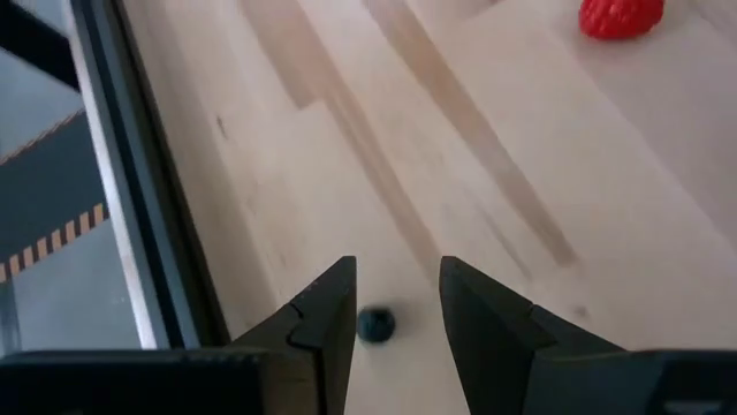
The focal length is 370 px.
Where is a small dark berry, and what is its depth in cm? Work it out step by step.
Location: (377, 325)
Opposite edges: (376, 307), (376, 344)
Size in the image = 344 - 307 = 37 px
Physical size ≈ 1.3 cm
Depth = focal length · physical size / size in the image = 370 · 1.3 / 37 = 13.0 cm
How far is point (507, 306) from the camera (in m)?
0.074
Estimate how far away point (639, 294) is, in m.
0.126
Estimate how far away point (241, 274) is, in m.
0.166
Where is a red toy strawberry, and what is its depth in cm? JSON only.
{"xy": [621, 17], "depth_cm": 13.9}
